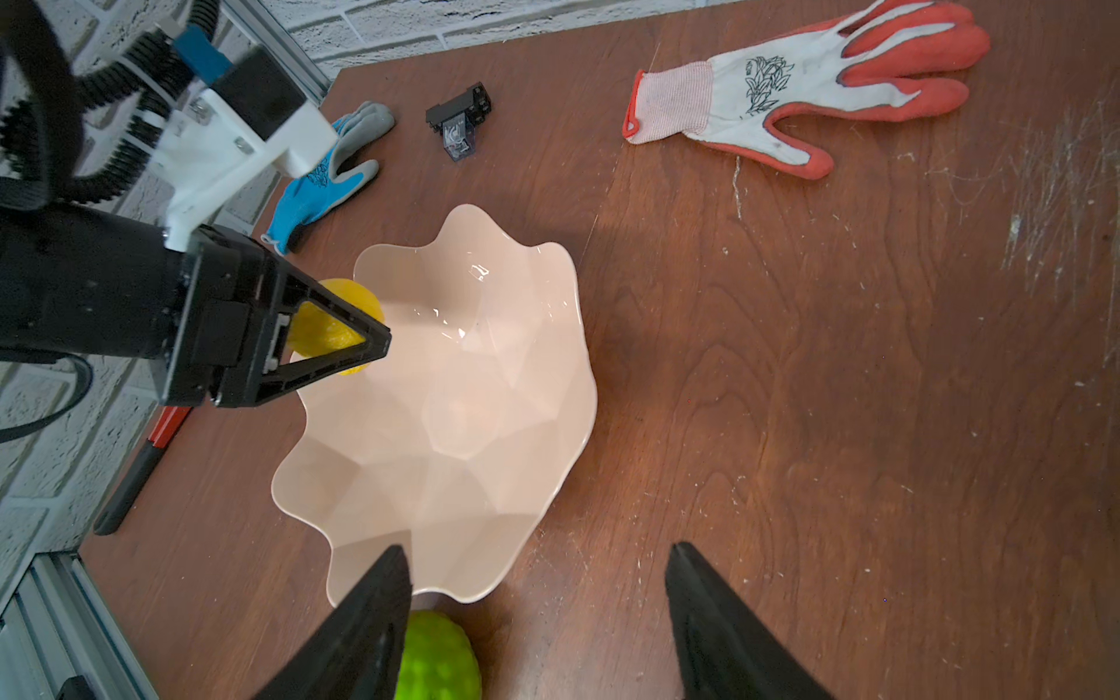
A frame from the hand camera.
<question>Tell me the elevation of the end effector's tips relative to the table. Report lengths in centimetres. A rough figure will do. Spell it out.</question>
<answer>Seventeen centimetres.</answer>
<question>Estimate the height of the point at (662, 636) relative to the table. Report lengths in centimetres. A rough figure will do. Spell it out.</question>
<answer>Zero centimetres.</answer>
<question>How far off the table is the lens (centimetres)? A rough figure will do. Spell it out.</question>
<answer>Twenty-seven centimetres.</answer>
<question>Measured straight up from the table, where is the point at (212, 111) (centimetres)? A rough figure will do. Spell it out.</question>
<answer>Twenty-one centimetres.</answer>
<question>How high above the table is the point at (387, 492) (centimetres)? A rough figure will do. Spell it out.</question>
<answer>Three centimetres.</answer>
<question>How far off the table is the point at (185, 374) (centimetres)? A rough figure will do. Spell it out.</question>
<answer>Eighteen centimetres.</answer>
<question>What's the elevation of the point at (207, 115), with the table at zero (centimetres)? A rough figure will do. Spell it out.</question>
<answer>Twenty-one centimetres.</answer>
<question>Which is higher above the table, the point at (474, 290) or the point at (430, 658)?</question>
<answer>The point at (430, 658).</answer>
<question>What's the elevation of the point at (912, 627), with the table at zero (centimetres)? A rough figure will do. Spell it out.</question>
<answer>Zero centimetres.</answer>
